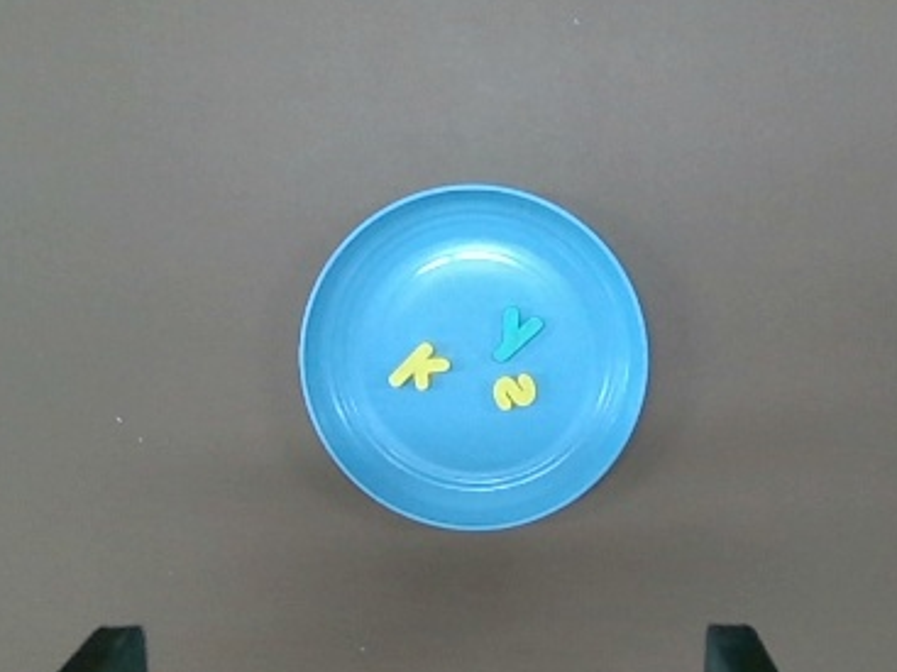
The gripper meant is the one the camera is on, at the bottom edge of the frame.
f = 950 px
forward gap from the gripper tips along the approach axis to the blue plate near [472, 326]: 39.0 cm
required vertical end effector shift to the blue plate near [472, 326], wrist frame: up 0.7 cm
